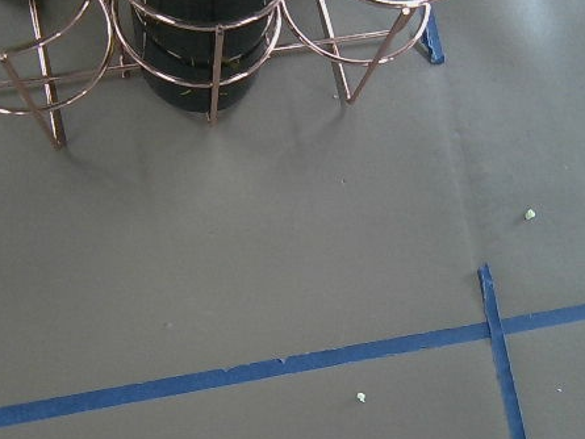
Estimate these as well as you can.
Where along the depth axis is pixel <184, 247>, counting from the camera (centimeters)?
35.3 cm.
Where along the depth axis is pixel <272, 308>, counting from the camera (centimeters)?
35.5 cm.
Where along the depth axis is pixel <464, 145>, counting from the camera (centimeters)?
40.0 cm.
Where along the depth axis is pixel <161, 235>, counting from the camera (centimeters)?
35.2 cm.
